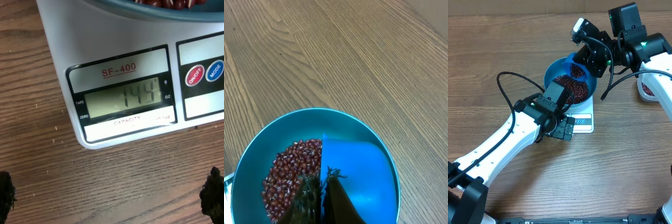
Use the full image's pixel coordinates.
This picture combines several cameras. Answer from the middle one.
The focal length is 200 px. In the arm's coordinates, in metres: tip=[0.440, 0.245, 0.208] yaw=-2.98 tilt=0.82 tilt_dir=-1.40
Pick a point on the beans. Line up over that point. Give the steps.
Beans: at (290, 171)
Spot straight below the gripper: (327, 191)
Error right in the image: about -0.046 m
Error up in the image: about 0.022 m
Image right, in the arm's axes = (cos(yaw), sin(yaw)) = (cos(-2.98), sin(-2.98)) = (-0.987, -0.161)
Image up, in the arm's axes = (-sin(yaw), cos(yaw)) = (0.161, -0.987)
Move = error right * image right + error up * image up = -0.046 * (-0.987, -0.161) + 0.022 * (0.161, -0.987) = (0.049, -0.014) m
Goal = tip + move = (0.440, 0.245) + (0.049, -0.014) = (0.489, 0.231) m
Length of the move = sqrt(0.049^2 + (-0.014)^2) = 0.051 m
Lined up before moving (within 0.02 m)? 0.051 >= 0.02, so no
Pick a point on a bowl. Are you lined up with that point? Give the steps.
Bowl: at (250, 177)
Spot straight below the gripper: (327, 191)
Error right in the image: about -0.087 m
Error up in the image: about 0.012 m
Image right, in the arm's axes = (cos(yaw), sin(yaw)) = (cos(-2.98), sin(-2.98)) = (-0.987, -0.161)
Image up, in the arm's axes = (-sin(yaw), cos(yaw)) = (0.161, -0.987)
Move = error right * image right + error up * image up = -0.087 * (-0.987, -0.161) + 0.012 * (0.161, -0.987) = (0.088, 0.002) m
Goal = tip + move = (0.440, 0.245) + (0.088, 0.002) = (0.528, 0.247) m
Length of the move = sqrt(0.088^2 + 0.002^2) = 0.088 m
Lined up (within 0.02 m)? 0.088 >= 0.02, so no
